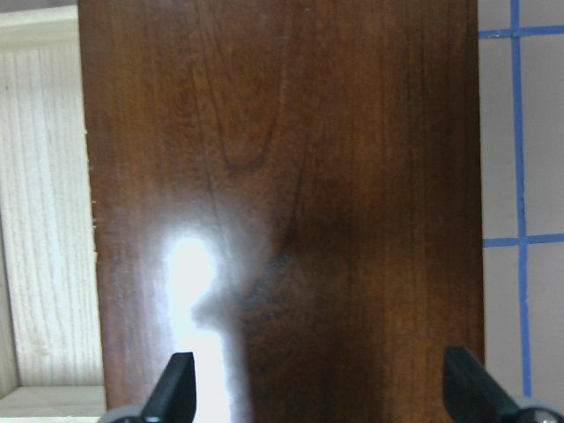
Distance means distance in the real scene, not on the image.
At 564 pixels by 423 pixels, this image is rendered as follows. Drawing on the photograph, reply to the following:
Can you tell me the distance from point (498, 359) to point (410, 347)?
1.285 feet

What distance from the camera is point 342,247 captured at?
19.1cm

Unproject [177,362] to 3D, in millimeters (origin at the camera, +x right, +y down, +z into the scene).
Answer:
(-36, 51, 136)

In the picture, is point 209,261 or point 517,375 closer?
point 209,261

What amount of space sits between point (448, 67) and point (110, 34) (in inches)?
6.18

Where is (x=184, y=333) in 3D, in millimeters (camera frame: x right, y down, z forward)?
(-49, 59, 196)

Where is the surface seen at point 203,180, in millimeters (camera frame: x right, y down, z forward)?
(-39, -14, 192)

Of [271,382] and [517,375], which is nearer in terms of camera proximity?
[271,382]

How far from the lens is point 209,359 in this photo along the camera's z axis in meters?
0.20

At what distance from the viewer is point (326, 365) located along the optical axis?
0.640 ft

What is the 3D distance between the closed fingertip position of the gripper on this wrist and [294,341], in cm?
3.5

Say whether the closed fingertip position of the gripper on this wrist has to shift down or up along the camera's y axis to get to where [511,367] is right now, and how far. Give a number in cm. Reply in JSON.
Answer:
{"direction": "down", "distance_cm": 13.7}

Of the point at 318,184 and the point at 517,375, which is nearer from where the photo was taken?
the point at 318,184

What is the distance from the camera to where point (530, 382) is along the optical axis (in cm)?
50.6

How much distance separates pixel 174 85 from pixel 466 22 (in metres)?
0.14

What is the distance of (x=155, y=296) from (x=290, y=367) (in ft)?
0.24

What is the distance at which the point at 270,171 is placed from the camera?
19.1cm

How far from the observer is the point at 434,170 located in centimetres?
18.8

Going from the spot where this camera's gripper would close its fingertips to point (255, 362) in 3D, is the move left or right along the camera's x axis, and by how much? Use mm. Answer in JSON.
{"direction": "left", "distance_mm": 27}

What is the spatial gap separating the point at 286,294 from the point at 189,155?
80 millimetres

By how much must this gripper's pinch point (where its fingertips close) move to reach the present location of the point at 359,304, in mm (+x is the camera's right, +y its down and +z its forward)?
(23, -14, 32)

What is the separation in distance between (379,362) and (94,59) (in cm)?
19.6

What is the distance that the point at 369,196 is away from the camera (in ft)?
0.62

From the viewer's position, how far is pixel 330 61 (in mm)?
188

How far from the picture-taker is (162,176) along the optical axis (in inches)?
7.59
